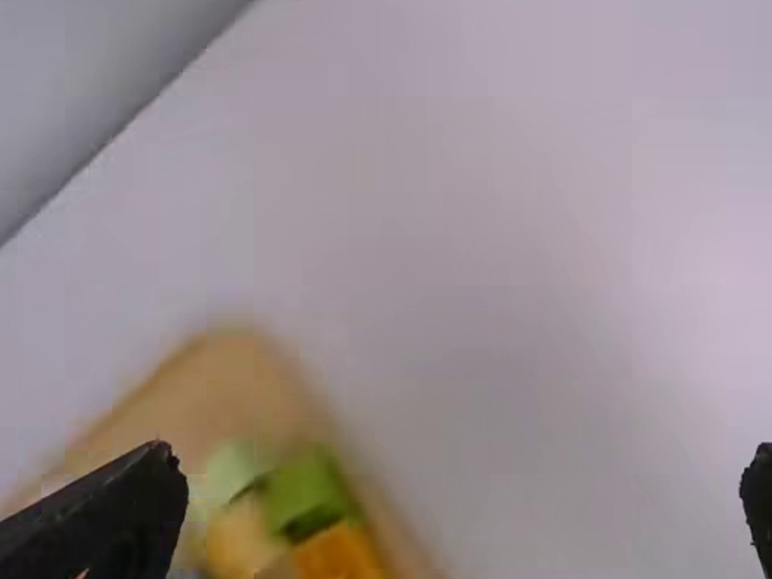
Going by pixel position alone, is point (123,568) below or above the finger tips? below
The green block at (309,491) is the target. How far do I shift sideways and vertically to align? left: 6.6 cm; down: 13.2 cm
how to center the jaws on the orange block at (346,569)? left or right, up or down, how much left: 4.9 cm; down: 15.8 cm
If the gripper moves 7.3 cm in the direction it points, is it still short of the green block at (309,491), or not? yes
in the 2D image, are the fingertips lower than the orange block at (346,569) no
